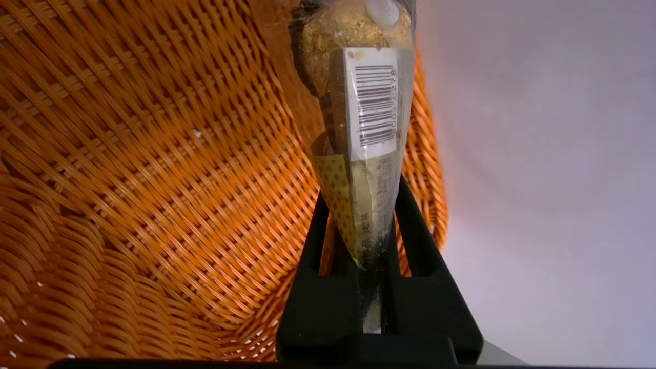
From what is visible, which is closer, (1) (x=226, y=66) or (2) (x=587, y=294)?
(1) (x=226, y=66)

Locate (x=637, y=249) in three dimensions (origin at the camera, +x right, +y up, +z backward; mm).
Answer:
(179, -37, -192)

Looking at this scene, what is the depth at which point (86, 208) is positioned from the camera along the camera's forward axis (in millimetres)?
142

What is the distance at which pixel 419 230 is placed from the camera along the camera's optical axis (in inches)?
3.59

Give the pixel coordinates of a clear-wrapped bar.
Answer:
(359, 102)

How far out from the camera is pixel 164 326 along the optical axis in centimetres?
15.6

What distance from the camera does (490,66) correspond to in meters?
0.163

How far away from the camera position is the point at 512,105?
0.562 feet

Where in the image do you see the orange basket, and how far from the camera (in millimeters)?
[154,169], 160 millimeters

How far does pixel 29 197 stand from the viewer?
0.406 ft

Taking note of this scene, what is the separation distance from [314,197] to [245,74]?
10.2 centimetres

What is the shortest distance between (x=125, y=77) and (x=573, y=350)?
0.427m

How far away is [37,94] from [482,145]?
0.216 metres

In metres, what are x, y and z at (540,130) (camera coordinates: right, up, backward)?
(0.110, 0.029, -0.173)

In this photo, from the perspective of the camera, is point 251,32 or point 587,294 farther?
point 587,294

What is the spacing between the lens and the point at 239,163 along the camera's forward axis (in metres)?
0.193

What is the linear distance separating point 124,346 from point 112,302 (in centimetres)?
1.9

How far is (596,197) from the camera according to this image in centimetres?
18.2

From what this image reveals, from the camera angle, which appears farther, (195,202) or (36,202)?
(195,202)
